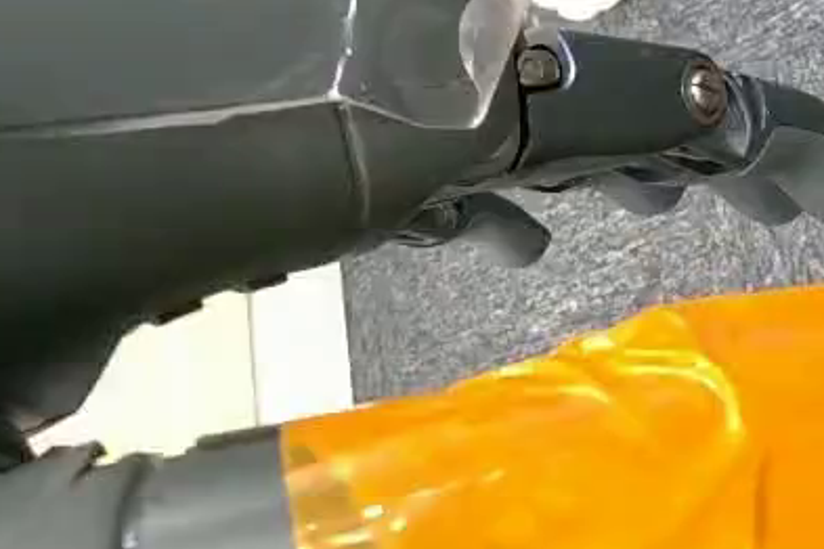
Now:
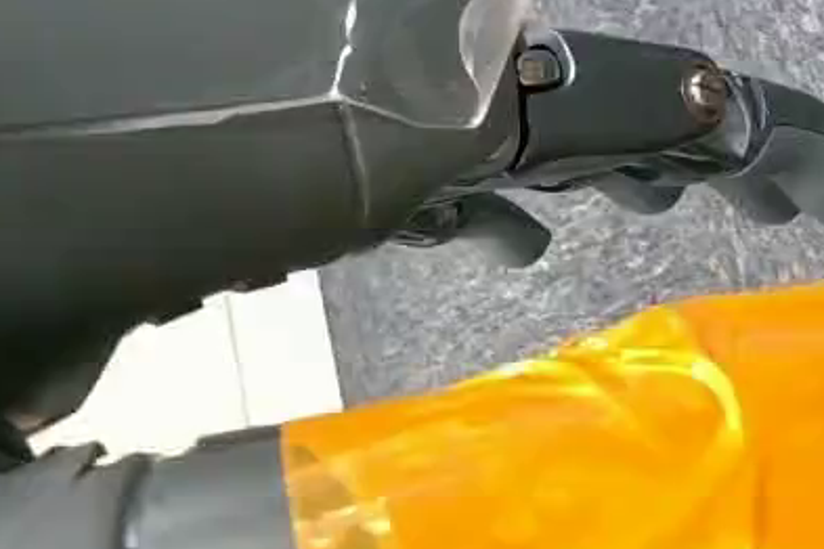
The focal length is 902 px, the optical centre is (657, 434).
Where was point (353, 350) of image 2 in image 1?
[369, 359]
